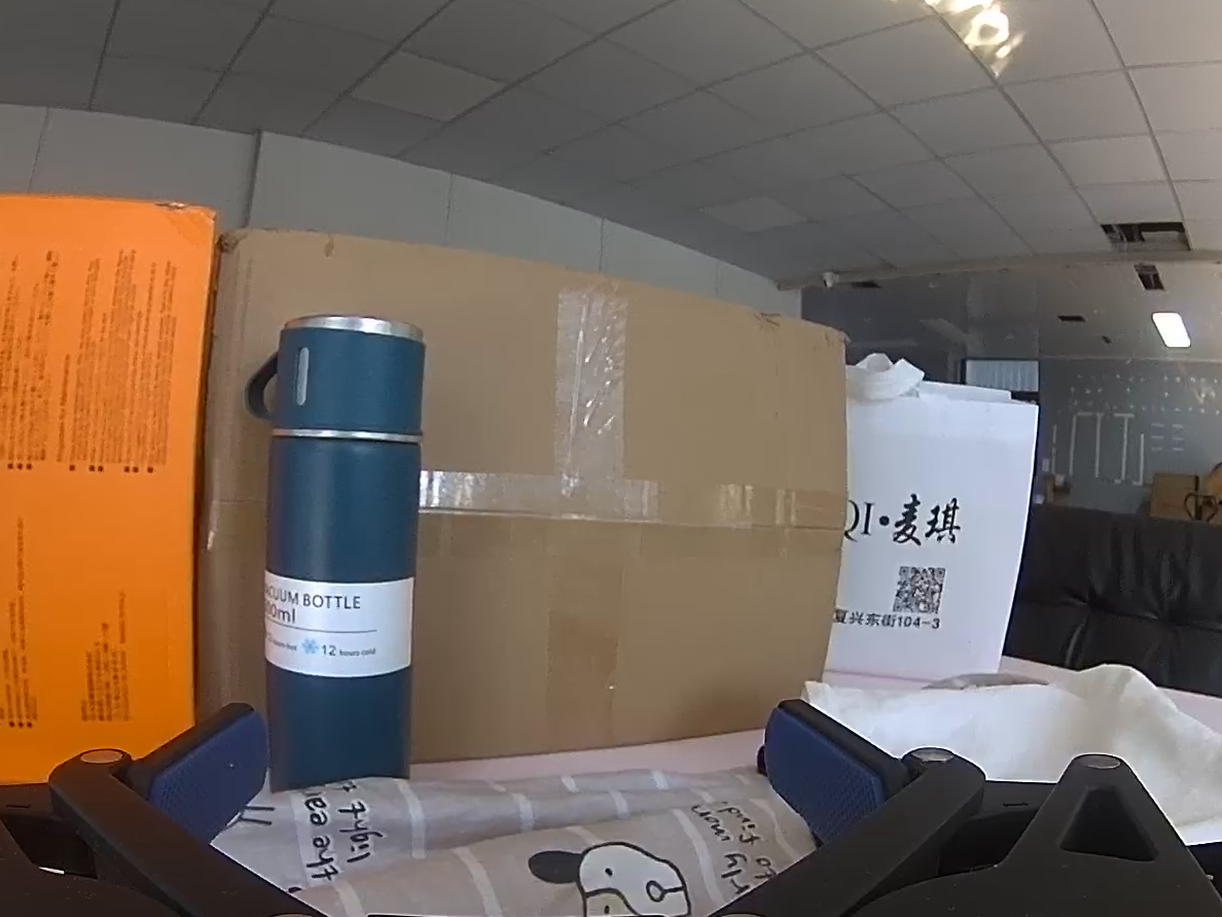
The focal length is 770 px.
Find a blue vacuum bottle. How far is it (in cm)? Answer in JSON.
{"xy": [343, 556], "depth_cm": 29.7}
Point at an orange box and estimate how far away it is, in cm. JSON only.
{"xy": [13, 484], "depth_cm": 29.7}
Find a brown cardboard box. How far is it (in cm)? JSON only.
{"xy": [620, 535], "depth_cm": 43.5}
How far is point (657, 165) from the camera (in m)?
3.87
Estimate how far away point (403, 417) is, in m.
0.31
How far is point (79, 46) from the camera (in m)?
2.45
